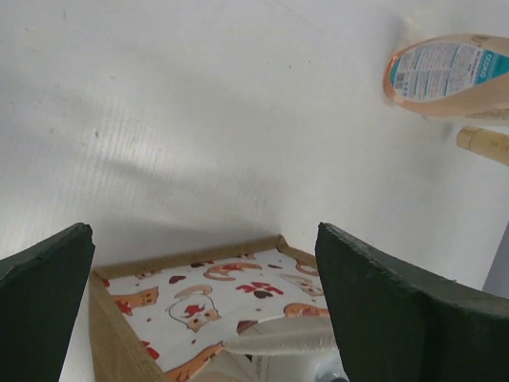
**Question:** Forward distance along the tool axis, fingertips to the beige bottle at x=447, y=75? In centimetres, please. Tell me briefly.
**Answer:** Something like 26.1 centimeters.

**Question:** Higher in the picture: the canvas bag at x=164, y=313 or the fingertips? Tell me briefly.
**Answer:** In the picture, the fingertips appear higher than the canvas bag at x=164, y=313.

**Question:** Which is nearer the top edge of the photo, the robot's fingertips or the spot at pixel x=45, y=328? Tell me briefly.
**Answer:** The robot's fingertips are nearer the top of the photo than the spot at pixel x=45, y=328.

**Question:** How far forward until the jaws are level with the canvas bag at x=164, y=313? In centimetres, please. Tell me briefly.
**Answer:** 2.2 centimeters forward.

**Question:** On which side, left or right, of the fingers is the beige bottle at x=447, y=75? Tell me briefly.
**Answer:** Pretty sure it's right.

